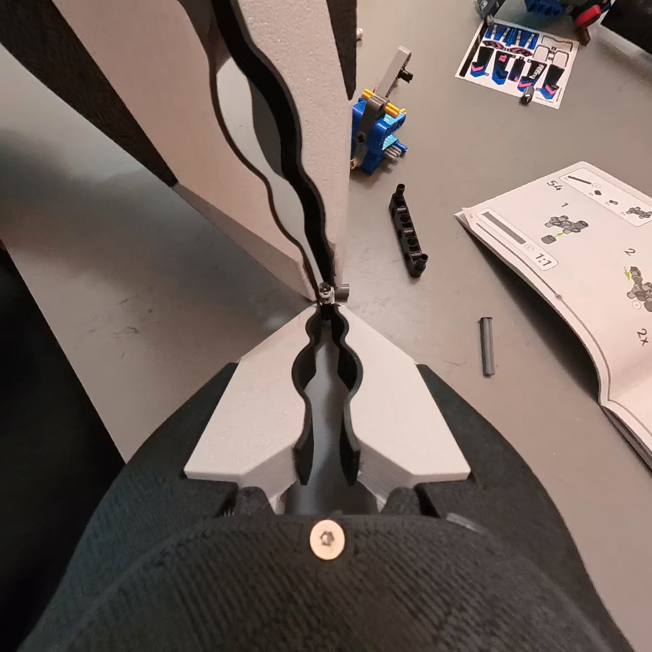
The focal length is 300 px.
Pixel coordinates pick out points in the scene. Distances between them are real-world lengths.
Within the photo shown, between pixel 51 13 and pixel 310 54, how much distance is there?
59mm

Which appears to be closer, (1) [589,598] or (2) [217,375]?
(1) [589,598]

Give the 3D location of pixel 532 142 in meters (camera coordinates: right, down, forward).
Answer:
(0.144, -0.128, 0.209)

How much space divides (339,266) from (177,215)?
0.125 metres

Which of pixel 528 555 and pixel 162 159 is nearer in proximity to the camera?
pixel 528 555

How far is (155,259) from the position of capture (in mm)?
174

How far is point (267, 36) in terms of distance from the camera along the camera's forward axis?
0.264 feet

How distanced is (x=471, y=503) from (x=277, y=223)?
93 millimetres

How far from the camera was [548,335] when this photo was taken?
160mm

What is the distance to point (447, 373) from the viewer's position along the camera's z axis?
15.3 centimetres

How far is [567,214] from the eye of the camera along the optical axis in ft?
0.582

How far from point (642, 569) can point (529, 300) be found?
12.8cm

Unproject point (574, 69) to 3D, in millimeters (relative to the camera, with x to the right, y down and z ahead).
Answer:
(193, -199, 235)

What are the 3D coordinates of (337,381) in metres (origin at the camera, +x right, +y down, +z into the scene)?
(0.006, 0.029, 0.151)

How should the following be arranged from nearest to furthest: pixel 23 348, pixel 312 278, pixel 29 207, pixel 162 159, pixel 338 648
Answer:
pixel 338 648
pixel 162 159
pixel 312 278
pixel 23 348
pixel 29 207

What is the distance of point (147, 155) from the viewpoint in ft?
0.262

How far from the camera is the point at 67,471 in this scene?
12.4cm

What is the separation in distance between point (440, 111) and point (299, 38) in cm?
17.9

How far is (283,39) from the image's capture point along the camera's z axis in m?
0.082

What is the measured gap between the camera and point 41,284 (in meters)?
0.167

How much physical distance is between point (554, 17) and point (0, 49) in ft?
1.470

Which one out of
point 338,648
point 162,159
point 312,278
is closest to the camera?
point 338,648

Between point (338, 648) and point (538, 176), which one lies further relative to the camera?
point (538, 176)
